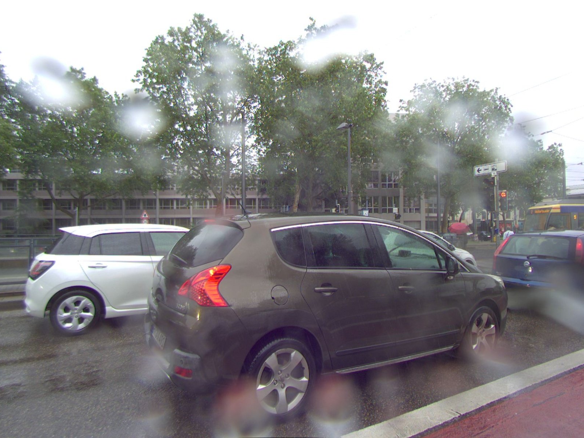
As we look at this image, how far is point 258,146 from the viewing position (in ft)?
136

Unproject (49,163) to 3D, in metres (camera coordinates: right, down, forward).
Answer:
(-28.88, -6.31, 42.17)

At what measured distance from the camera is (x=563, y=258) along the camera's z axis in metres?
5.89

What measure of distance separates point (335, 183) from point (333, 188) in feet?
10.6

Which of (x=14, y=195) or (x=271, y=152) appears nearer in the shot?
(x=271, y=152)

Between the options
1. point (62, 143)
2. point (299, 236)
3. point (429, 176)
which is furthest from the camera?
point (429, 176)

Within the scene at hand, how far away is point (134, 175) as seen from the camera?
50376 mm

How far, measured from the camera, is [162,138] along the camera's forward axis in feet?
103

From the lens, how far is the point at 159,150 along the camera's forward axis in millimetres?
33520

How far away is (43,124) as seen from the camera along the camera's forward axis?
136 feet

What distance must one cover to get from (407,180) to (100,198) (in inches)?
1626

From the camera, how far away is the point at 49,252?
4783mm

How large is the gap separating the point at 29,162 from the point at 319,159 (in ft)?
110

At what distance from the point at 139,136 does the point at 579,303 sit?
36.3m

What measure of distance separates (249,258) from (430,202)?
211ft

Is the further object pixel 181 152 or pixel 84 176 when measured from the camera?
pixel 84 176

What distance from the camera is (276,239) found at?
116 inches

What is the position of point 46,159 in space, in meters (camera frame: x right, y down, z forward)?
(-29.02, -6.77, 41.87)

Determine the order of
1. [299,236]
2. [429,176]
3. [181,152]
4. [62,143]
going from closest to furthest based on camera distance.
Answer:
[299,236] → [181,152] → [62,143] → [429,176]

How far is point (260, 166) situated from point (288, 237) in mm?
44185

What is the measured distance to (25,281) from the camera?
4.57m

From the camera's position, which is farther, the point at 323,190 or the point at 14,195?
the point at 14,195

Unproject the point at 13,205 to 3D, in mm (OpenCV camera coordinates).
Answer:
(-41611, -1963, 52861)
